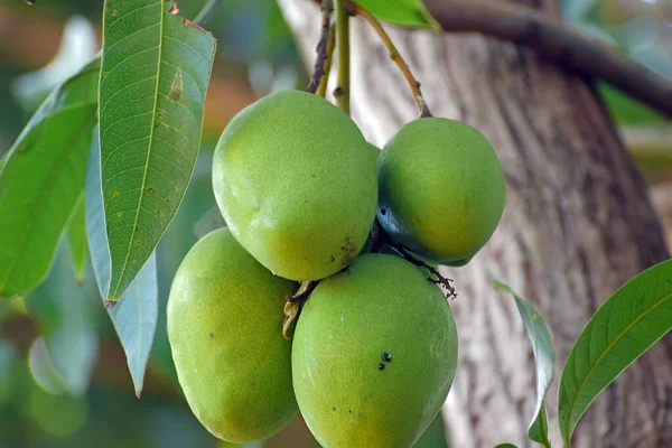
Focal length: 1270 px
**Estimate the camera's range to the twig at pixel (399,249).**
Around 59.3 cm

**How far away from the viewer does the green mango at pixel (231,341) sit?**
Around 55.6 cm

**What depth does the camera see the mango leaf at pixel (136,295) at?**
Around 64.9 cm

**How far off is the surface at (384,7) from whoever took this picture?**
Around 68.9 cm

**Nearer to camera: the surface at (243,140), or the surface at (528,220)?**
The surface at (243,140)

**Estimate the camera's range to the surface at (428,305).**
Around 54.8 cm

